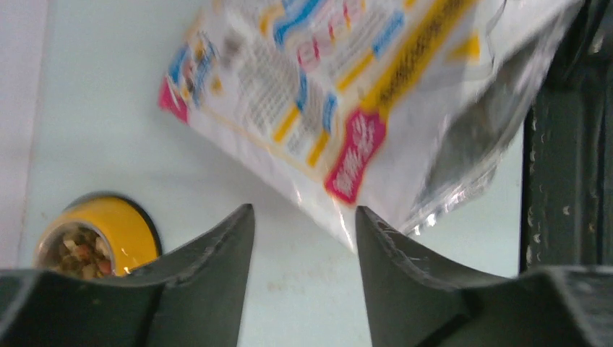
**The food bag at column 330, row 88 sideways from the fingers: how far in centimeters? Round it.**
right by 2

